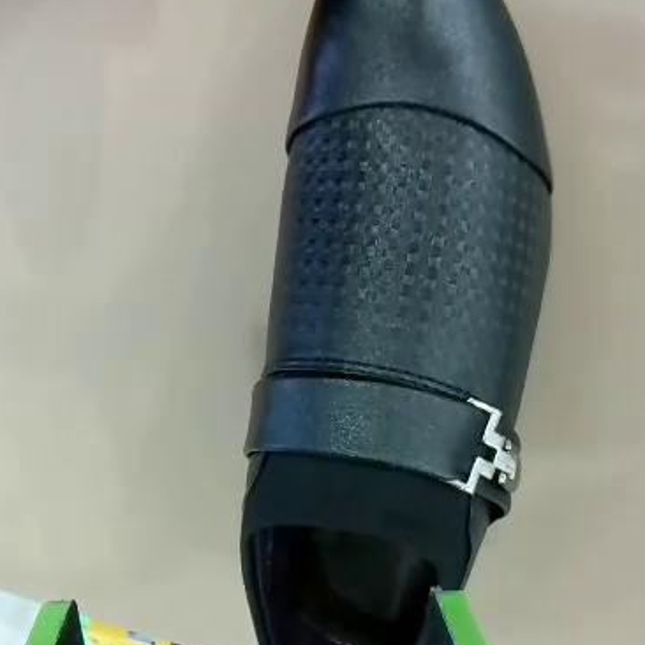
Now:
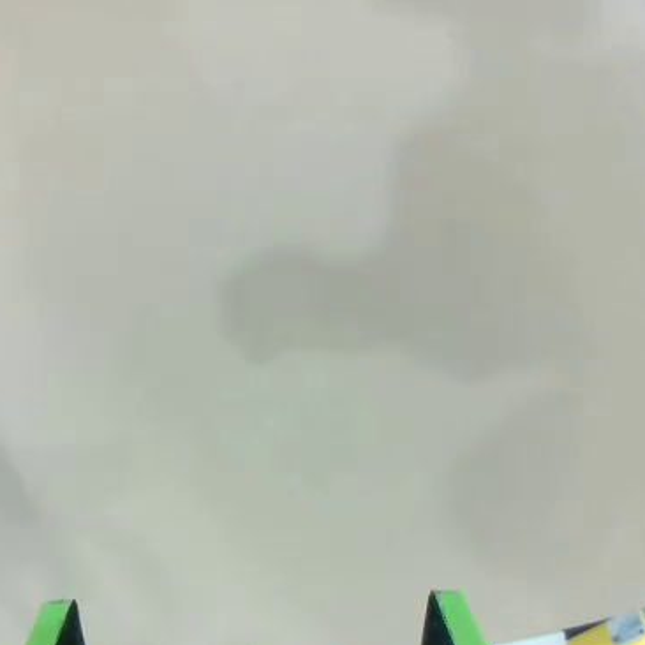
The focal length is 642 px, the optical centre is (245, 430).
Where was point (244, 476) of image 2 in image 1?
[575, 498]
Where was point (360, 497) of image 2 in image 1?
out of view
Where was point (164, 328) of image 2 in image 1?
[613, 312]
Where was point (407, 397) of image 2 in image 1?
out of view
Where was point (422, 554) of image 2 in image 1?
out of view
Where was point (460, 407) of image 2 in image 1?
out of view
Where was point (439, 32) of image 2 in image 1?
out of view
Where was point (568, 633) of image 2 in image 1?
out of view
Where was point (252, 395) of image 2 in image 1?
out of view
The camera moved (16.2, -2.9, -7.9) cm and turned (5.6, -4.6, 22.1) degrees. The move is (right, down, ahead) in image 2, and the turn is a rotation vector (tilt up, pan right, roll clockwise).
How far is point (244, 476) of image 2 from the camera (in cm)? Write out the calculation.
Match in image 1: (575, 498)
Lens distortion: too large to triangulate
Depth: about 30.9 cm
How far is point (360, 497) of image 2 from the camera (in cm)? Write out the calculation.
Match in image 1: out of view, so can't triangulate
Depth: about 30.1 cm
